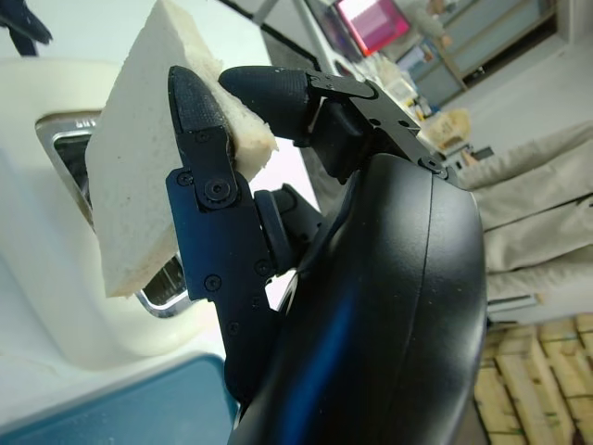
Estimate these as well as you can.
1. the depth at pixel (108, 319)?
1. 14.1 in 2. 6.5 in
2
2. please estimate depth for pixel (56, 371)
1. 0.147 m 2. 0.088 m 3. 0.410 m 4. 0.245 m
4
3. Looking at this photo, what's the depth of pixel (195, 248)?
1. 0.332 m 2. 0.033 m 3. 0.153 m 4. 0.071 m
4
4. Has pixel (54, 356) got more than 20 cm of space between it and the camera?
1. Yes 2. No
1
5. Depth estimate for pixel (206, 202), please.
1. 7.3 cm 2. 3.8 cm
1
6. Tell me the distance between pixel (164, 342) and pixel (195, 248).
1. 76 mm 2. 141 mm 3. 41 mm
2
